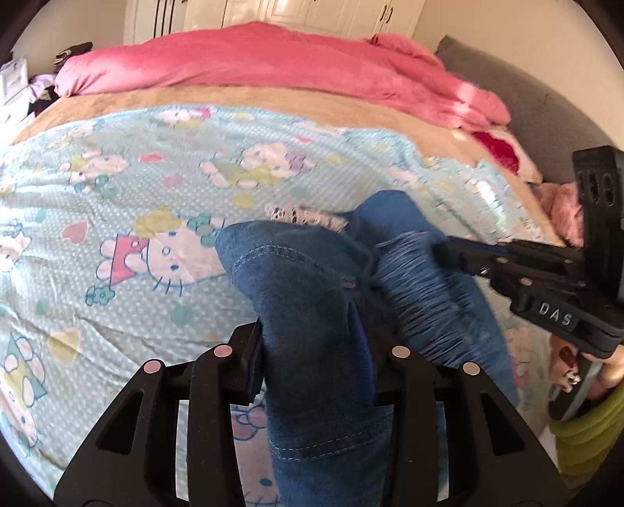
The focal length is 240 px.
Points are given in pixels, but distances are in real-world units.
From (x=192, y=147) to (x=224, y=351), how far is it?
27.4cm

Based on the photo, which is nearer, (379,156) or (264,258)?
(264,258)

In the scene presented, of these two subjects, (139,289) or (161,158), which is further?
(161,158)

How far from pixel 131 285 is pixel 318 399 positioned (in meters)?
0.154

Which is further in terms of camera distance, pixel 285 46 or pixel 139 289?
pixel 285 46

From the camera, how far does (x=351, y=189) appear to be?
0.888 ft

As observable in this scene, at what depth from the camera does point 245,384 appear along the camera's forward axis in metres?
0.066

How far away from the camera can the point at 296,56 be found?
1.573 feet

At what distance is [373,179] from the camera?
301 millimetres

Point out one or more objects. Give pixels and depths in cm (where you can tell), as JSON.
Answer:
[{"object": "tan blanket", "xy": [233, 99], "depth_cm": 38.7}, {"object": "light-blue cartoon-cat sheet", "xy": [136, 187], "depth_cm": 19.7}, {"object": "pink duvet", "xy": [254, 66], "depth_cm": 44.6}, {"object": "grey headboard", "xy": [526, 105]}]

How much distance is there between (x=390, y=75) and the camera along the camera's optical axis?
24.12 inches

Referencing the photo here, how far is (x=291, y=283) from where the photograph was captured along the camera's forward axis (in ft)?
0.400

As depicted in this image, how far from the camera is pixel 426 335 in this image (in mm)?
118

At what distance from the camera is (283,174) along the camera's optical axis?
26.0 cm

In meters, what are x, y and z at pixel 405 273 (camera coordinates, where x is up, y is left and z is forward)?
(-0.015, -0.058, 0.140)

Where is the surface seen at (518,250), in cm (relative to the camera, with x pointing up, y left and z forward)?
(-0.2, -15.3, 12.8)

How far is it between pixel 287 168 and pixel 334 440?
10.33 inches

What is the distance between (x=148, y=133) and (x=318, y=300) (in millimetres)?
337
